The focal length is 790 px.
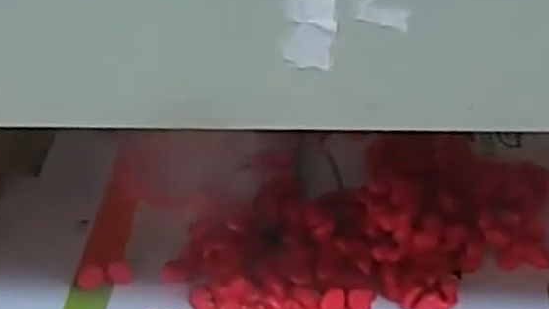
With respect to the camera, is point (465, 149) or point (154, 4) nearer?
point (154, 4)

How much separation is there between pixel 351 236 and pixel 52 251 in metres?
0.190

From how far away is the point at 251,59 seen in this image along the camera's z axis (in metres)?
0.253

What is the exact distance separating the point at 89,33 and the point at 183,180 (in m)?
0.305

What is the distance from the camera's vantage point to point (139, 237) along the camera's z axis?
51.0cm

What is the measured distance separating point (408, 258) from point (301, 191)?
98mm

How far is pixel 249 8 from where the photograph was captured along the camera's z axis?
242 mm

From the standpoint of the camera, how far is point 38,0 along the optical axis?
0.779 feet

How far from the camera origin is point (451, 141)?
573 millimetres

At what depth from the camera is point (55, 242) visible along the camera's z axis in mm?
509

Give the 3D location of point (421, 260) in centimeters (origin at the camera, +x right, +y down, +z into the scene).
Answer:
(8.9, 6.4, 48.1)

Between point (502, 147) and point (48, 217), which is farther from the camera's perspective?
point (502, 147)

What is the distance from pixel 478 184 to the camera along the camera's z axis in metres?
0.519

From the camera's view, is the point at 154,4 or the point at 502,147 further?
the point at 502,147

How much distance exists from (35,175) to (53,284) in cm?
9.5

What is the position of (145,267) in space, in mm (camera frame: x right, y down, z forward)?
(-80, 70, 491)

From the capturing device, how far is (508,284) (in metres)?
0.482

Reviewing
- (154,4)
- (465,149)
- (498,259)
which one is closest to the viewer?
(154,4)

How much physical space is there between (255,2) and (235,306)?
0.840 ft

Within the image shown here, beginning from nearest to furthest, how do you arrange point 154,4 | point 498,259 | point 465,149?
point 154,4
point 498,259
point 465,149

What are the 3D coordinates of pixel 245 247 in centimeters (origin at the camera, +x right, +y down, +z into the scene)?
(-1.8, 5.7, 48.4)

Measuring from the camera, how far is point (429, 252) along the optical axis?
19.01 inches

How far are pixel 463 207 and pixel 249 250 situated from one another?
0.137 metres
